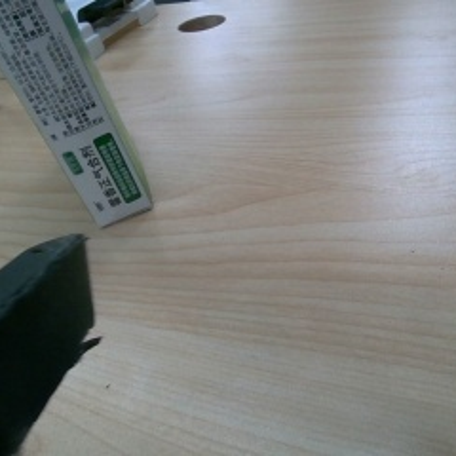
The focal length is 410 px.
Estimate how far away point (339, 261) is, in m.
0.159
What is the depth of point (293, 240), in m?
0.172
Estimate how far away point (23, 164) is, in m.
0.258
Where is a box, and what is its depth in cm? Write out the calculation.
Pixel: (57, 101)
Opposite edges: (31, 119), (99, 77)
Size in pixels = sqrt((99 - 31)^2 + (119 - 77)^2) = 80 px
Physical size: about 3.0 cm
Distance = focal length * physical size / size in pixels = 410 * 3.0 / 80 = 15.4 cm
